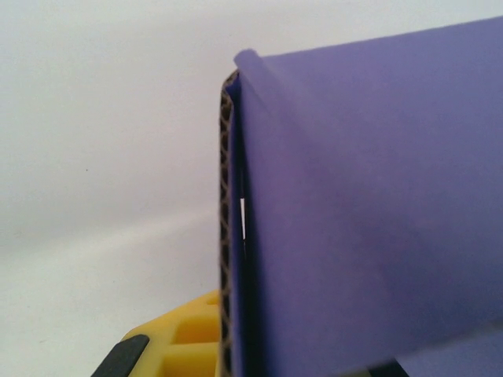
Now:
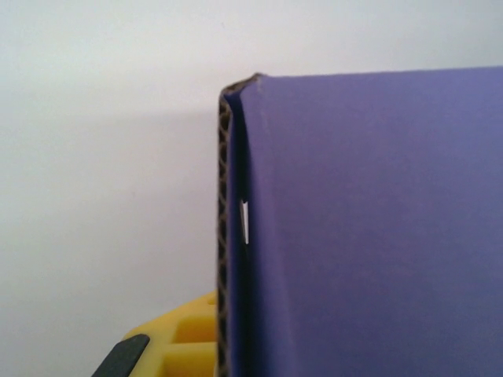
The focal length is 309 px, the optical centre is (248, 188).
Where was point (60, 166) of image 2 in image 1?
[14, 143]
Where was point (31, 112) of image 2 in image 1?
out of view
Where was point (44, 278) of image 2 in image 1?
[14, 242]
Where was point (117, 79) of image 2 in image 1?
[58, 48]
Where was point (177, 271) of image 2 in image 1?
[124, 232]
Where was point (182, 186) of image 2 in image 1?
[127, 158]
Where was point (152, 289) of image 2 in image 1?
[105, 247]
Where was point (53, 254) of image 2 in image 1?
[18, 222]
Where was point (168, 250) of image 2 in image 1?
[116, 215]
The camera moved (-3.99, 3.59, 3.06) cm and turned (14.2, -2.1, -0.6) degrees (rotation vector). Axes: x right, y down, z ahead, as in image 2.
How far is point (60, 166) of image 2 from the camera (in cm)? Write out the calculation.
Match in image 1: (14, 143)
Lens distortion: small
Without the rotation = (14, 143) rotated by (-14.2, 2.1, 0.6) degrees = (33, 218)
Shift in y = 218 - 166 = 52 px
Pixels from centre = 218 - 188 = 30 px
Depth = (focal length * move down - pixels from centre * move ahead) / shift = (309 * 3.59 - 30 * 3.06) / 52 = (1109.31 - 91.8) / 52 = 1017.51 / 52 = 19.6 cm
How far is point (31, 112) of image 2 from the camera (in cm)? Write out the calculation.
Match in image 1: out of view, so can't triangulate
Depth by eye ≈ 21.5 cm
